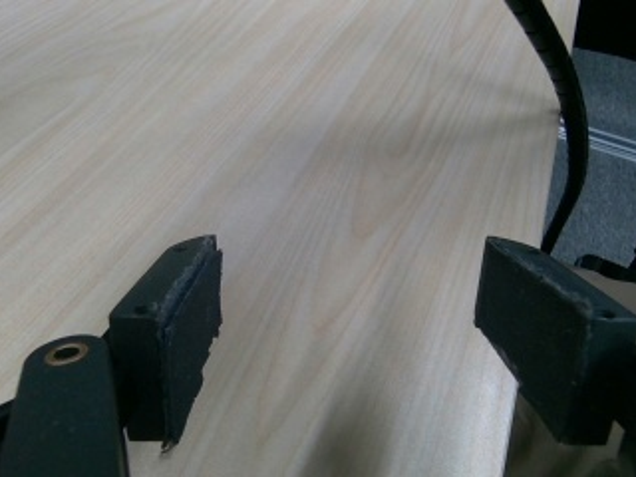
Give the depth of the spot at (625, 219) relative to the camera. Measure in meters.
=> 1.004 m
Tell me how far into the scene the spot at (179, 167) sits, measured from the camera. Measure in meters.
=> 0.192 m
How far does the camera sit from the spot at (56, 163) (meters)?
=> 0.190 m
